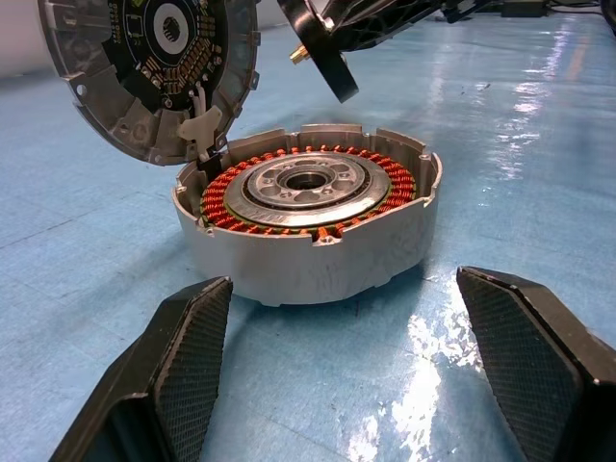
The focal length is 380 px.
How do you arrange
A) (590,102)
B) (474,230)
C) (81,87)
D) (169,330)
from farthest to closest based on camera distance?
(590,102)
(474,230)
(81,87)
(169,330)

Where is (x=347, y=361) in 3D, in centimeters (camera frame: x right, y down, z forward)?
(1.0, 3.4, 10.1)

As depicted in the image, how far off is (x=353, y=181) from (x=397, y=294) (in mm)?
40

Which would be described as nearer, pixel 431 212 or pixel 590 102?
pixel 431 212

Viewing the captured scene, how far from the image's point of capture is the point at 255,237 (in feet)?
0.306

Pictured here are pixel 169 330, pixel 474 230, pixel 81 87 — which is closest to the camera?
pixel 169 330

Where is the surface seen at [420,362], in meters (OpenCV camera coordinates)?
(0.029, 0.034, 0.100)

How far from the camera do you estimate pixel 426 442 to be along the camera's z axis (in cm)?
8.3

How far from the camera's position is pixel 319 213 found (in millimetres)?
115

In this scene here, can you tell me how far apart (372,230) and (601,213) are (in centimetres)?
11.5

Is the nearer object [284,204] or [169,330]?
[169,330]

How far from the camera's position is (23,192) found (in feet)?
0.628

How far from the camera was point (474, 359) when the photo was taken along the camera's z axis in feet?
0.325

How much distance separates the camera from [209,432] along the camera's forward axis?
84 millimetres

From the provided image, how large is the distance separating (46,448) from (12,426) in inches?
0.49

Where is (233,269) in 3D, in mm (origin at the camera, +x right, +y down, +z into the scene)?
(-20, 9, 103)

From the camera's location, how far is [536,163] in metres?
0.192

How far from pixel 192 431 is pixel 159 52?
105mm

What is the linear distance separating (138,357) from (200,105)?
0.310 feet

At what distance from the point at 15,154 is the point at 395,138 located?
0.773 feet

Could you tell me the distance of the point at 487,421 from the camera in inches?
3.35

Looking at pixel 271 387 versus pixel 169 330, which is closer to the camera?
pixel 169 330

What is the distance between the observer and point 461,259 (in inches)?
5.25
